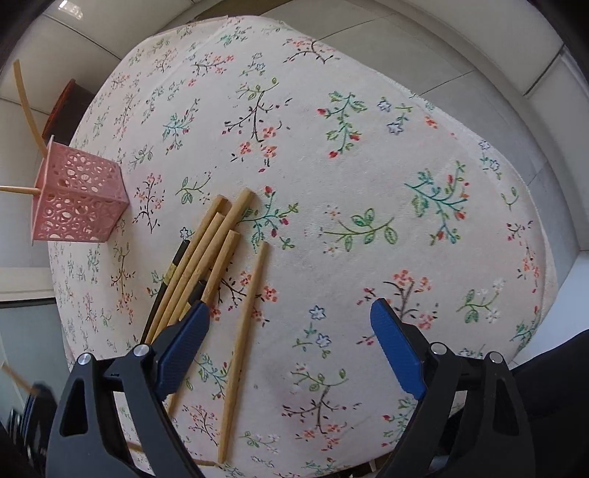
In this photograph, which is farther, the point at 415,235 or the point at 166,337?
the point at 415,235

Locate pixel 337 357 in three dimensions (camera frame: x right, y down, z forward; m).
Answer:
(0.030, 0.072, 0.128)

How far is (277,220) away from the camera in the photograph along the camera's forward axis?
0.465 ft

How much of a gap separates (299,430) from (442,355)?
0.437 feet

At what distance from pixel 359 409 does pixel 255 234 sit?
0.143 meters

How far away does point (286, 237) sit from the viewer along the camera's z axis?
140 mm

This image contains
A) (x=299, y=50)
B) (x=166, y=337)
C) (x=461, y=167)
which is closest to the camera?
(x=166, y=337)

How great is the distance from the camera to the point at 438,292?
113mm

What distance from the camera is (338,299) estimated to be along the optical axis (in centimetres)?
13.0

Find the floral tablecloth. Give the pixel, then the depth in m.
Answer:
(350, 184), 0.130 m

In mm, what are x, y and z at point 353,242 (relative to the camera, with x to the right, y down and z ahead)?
(36, 0, 129)

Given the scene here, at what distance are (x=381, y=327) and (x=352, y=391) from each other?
64 mm

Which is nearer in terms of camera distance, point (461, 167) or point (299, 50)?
point (461, 167)

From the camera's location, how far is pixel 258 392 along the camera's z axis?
0.464 feet

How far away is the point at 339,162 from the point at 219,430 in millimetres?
247

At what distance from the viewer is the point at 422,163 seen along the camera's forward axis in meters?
0.117

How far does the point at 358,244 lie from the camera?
12.8 cm

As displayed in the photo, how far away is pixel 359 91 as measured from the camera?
0.423 ft
